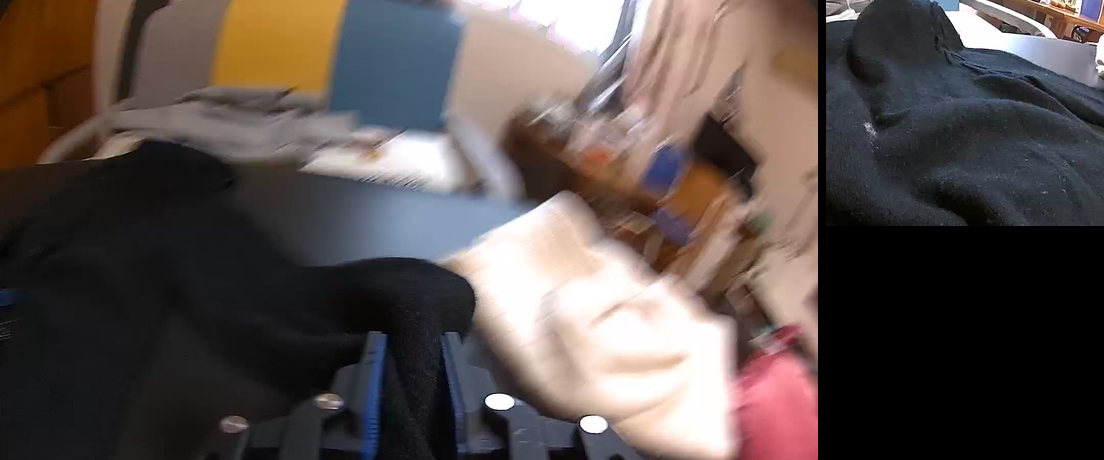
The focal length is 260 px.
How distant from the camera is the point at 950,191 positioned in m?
0.12

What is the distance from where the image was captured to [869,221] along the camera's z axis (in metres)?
0.10

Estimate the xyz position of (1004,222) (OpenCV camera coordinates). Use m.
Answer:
(0.019, 0.046, 0.107)

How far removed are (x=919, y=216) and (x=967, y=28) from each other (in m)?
0.74

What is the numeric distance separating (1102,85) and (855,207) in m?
0.45

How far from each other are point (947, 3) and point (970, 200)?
1.00m

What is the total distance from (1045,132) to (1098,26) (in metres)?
1.51

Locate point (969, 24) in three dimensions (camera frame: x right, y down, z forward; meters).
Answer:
(0.024, -0.287, 0.827)

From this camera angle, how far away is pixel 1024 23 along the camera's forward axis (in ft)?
2.66

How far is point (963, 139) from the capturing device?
0.15 m

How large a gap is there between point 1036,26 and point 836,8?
591 mm

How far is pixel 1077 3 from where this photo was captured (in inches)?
55.90

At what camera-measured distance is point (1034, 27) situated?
780mm

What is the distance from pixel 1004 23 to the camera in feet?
3.04

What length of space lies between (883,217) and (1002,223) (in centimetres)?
5.2

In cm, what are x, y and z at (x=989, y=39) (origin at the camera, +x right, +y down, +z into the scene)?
(4.9, -13.6, 47.3)

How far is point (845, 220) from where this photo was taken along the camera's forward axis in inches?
3.91

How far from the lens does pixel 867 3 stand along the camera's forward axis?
76.9cm
